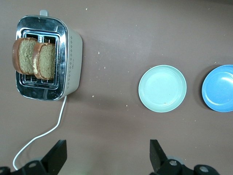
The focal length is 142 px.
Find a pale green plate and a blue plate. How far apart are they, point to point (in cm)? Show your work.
Pale green plate: pixel (162, 88), depth ≈ 59.1 cm
Blue plate: pixel (219, 88), depth ≈ 58.4 cm
Offset in the image plane ≈ 24.1 cm
Depth offset = 59.1 − 58.4 = 0.7 cm
Total distance = √(offset in the image plane² + depth offset²) = √(24.1² + 0.7²) = 24.1 cm
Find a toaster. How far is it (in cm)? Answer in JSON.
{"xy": [71, 62], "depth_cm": 45.0}
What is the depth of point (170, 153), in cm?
64.6
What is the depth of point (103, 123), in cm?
62.8
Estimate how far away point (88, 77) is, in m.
0.597
